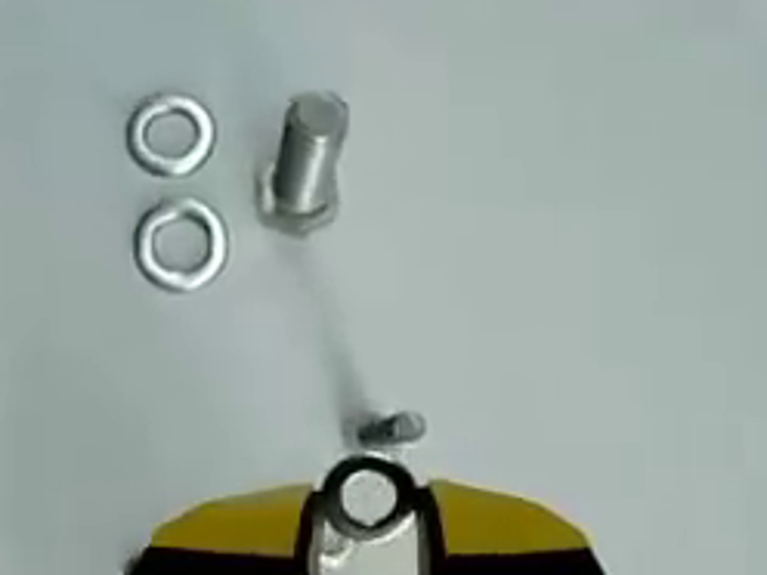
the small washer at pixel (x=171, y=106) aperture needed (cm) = 3.6
